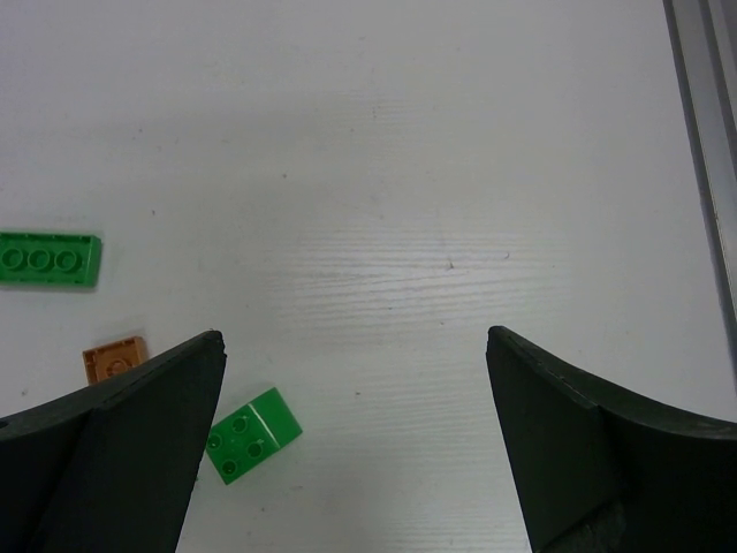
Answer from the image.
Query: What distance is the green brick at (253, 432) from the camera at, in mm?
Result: 248mm.
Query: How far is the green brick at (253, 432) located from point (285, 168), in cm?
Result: 16.5cm.
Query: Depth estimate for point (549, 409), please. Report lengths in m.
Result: 0.097m.
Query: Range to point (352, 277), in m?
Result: 0.288m.
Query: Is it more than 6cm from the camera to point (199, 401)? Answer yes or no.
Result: Yes.
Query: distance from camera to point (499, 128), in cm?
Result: 31.2cm.
